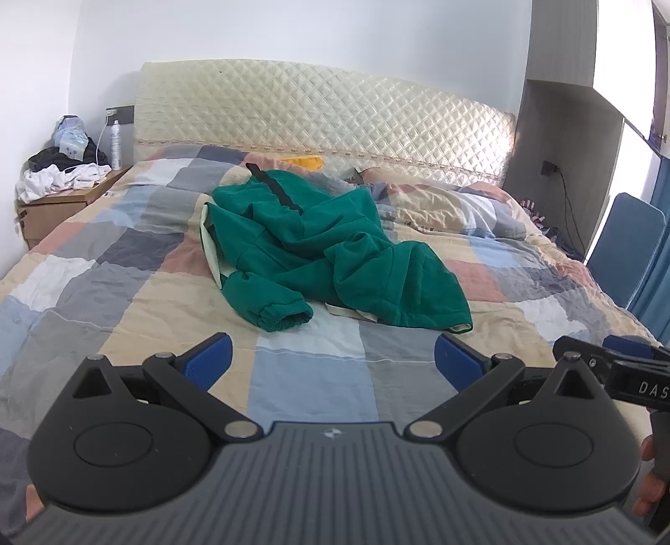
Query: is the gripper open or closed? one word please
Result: open
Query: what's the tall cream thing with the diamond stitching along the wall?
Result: it's a padded headboard.
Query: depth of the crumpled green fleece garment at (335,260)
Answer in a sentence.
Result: The picture puts the crumpled green fleece garment at (335,260) at a depth of 56.0cm.
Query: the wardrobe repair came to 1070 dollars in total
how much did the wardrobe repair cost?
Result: 1070 dollars
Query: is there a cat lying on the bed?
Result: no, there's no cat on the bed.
